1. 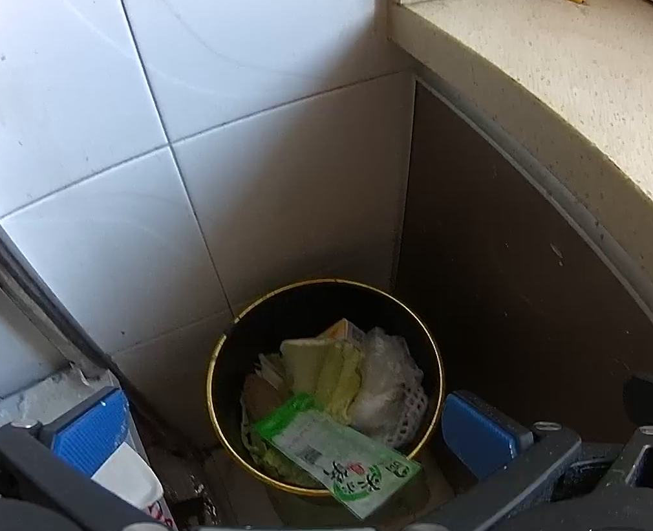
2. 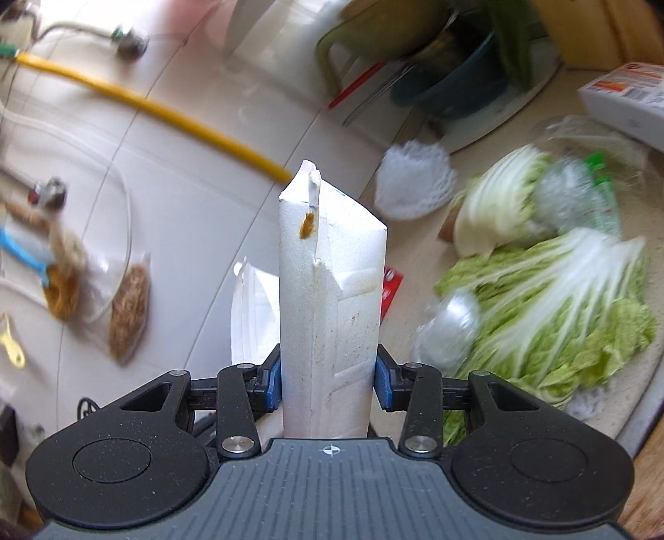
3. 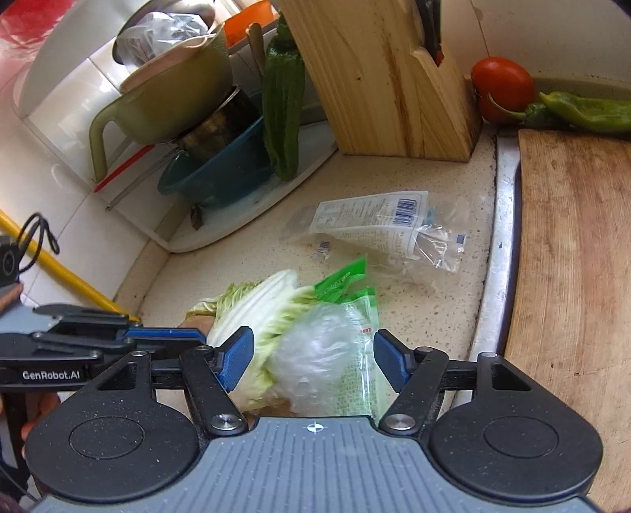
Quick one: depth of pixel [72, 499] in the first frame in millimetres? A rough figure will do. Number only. 62
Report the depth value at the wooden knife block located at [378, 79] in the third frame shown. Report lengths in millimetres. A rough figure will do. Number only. 207
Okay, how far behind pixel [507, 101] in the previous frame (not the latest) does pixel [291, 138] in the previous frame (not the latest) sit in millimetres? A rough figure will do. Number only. 130
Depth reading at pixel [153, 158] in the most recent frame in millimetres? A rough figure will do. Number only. 351
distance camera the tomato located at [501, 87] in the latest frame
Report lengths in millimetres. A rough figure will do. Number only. 183
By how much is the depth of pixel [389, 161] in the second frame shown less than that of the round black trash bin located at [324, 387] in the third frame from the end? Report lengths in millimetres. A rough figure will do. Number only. 163
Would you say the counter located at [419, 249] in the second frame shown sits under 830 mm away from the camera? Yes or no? yes
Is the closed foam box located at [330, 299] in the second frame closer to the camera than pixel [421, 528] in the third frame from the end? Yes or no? no
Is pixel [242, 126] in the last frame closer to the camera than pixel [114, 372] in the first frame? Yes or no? yes
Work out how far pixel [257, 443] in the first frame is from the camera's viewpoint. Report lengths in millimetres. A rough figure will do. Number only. 455
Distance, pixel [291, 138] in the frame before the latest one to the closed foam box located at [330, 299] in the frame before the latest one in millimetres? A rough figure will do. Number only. 393
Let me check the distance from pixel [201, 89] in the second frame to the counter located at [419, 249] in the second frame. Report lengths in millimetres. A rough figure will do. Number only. 375
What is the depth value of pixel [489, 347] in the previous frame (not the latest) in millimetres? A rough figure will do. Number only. 194
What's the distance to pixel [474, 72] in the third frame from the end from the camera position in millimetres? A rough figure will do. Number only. 298
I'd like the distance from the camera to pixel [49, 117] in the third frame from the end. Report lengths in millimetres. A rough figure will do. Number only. 296
